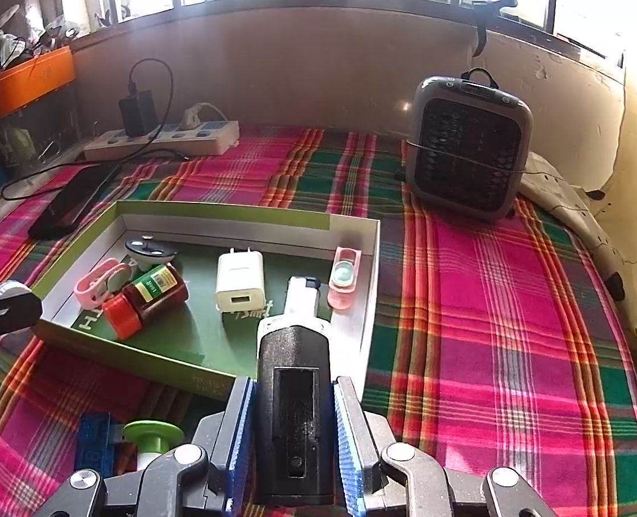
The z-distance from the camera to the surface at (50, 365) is 19.0 cm.
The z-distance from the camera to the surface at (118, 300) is 19.8 cm.
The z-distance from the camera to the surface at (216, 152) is 44.1 cm.
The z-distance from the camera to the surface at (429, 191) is 33.6 cm.
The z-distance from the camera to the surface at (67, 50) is 44.7 cm.
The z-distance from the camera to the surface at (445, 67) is 41.3 cm.
